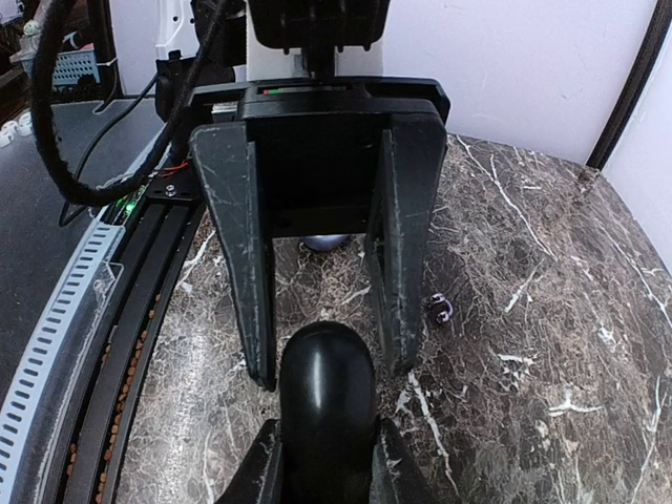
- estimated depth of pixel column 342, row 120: 11.0 centimetres
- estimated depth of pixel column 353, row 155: 12.5 centimetres
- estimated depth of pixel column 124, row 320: 27.7 centimetres
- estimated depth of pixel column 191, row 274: 32.1 centimetres
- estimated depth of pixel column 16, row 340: 23.8 centimetres
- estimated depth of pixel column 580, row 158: 64.0 centimetres
